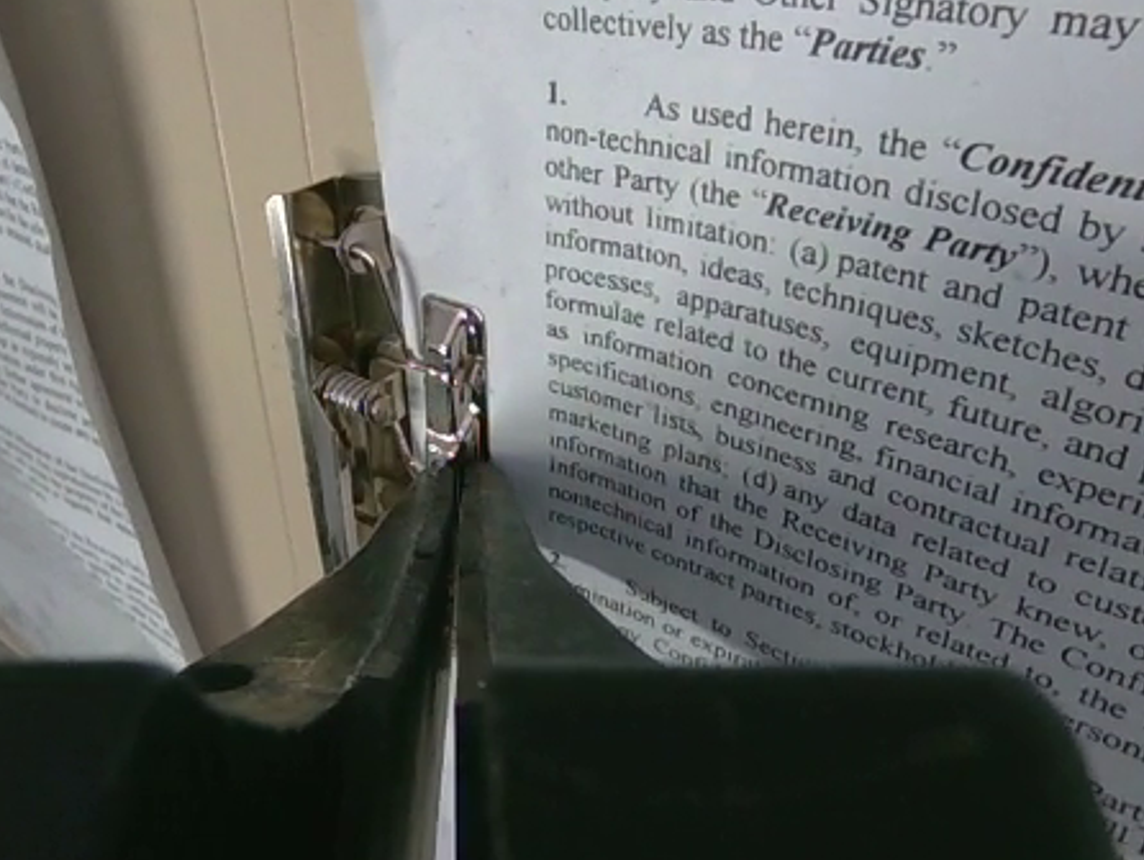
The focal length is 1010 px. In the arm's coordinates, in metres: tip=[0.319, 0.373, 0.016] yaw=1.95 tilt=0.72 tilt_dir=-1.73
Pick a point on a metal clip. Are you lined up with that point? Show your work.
Metal clip: pixel (388, 409)
Going straight down, the gripper lands at: (485, 471)
Offset right in the image: about -0.017 m
Offset up in the image: about 0.006 m
Image right, in the arm's axes = (cos(yaw), sin(yaw)) = (cos(1.95), sin(1.95)) = (-0.370, 0.929)
Image up, in the arm's axes = (-sin(yaw), cos(yaw)) = (-0.929, -0.370)
Move = offset right * image right + offset up * image up = -0.017 * (-0.370, 0.929) + 0.006 * (-0.929, -0.370) = (0.001, -0.018) m
Target = tip + move = (0.319, 0.373) + (0.001, -0.018) = (0.320, 0.355) m
Length of the move = sqrt(0.001^2 + (-0.018)^2) = 0.018 m
Lined up (within 0.02 m)? 0.018 < 0.02, so yes
